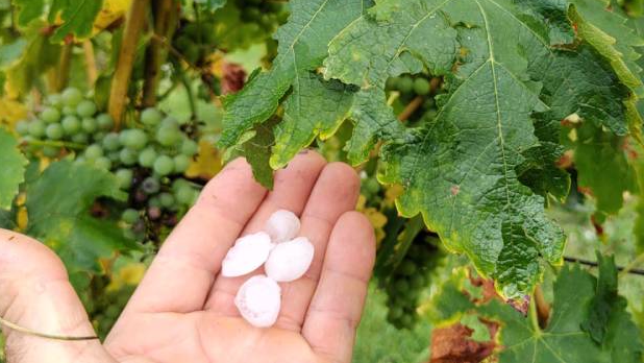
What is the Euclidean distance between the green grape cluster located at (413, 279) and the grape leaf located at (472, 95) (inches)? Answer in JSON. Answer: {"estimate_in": 12.3}
